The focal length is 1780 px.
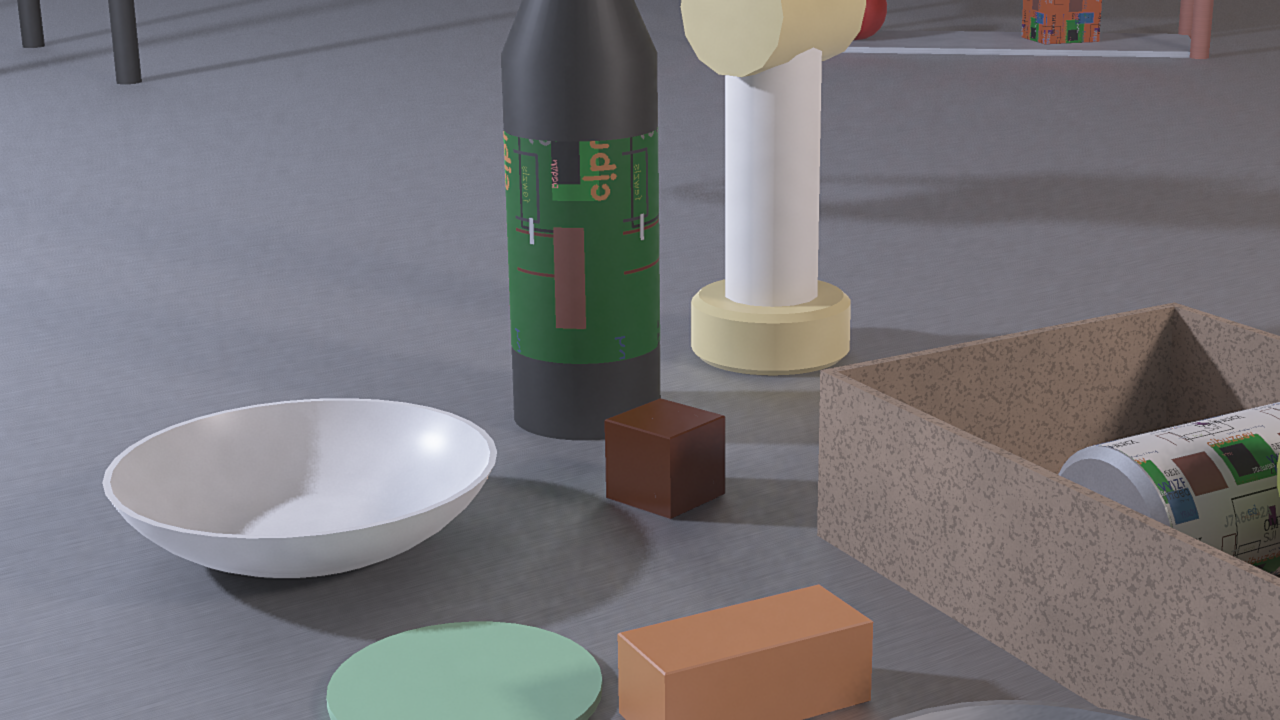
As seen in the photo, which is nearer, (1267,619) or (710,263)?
(1267,619)

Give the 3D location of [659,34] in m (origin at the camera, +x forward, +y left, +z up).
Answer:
(2.352, -0.026, 0.430)

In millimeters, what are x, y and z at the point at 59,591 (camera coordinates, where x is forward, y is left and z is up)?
(724, 236, -94)

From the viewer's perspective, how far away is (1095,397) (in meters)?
0.821

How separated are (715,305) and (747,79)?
12.6cm

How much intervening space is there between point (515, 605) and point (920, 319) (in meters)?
0.448

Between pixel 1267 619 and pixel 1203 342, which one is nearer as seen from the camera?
pixel 1267 619

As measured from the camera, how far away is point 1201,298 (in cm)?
111.4

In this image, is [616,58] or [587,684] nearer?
[587,684]

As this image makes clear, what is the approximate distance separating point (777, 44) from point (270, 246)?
496mm

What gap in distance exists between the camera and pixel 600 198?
2.784ft

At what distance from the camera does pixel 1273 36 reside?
2256mm

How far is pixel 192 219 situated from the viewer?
4.456ft

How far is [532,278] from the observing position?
2.848 feet

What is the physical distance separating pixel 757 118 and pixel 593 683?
40.9 cm

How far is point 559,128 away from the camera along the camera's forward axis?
0.838 m

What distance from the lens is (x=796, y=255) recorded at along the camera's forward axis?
38.45 inches

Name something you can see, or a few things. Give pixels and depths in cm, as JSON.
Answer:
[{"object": "bowl", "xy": [301, 484], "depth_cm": 81.5}]
